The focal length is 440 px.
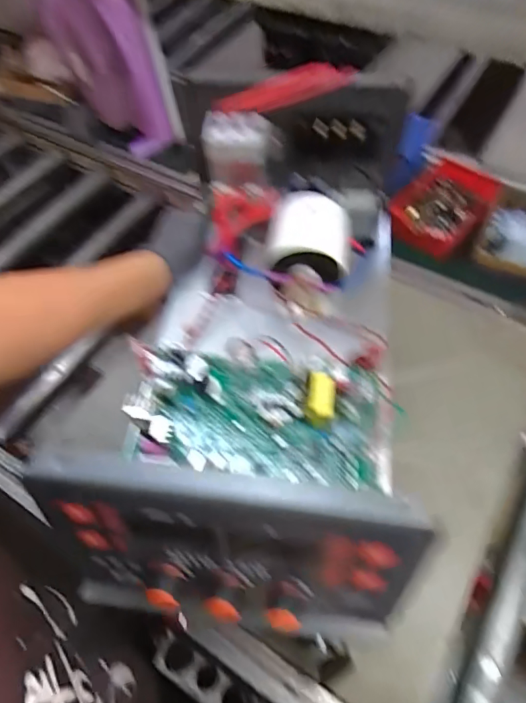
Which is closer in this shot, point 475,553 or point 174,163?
point 475,553

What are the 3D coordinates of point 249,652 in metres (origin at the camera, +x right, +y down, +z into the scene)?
(-0.016, 0.356, 0.500)

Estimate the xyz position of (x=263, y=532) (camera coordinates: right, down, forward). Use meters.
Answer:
(0.000, 0.100, 0.237)

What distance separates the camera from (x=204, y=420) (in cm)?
37.6

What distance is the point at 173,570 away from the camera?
286mm

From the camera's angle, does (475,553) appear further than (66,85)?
No

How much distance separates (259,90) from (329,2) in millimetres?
221

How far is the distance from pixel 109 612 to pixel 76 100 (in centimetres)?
114.6

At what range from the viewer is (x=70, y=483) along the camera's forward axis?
230 mm

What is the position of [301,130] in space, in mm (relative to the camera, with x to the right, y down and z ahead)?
(40, -231, 469)

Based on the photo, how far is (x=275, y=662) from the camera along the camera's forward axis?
493 mm

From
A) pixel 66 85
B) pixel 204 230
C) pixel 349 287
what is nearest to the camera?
pixel 349 287

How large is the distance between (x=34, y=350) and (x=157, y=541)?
19.1 cm

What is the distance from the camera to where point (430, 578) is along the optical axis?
51.3cm

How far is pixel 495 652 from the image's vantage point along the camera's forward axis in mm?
498

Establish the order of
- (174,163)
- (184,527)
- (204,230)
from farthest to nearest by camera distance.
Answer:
(174,163)
(204,230)
(184,527)

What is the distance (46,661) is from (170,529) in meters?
0.084

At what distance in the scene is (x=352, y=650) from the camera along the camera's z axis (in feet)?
1.594

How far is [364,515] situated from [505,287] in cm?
67.4

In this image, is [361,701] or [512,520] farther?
[512,520]

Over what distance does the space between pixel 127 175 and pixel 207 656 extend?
987 millimetres

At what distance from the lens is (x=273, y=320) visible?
0.473m

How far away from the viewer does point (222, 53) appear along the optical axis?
139.7 cm
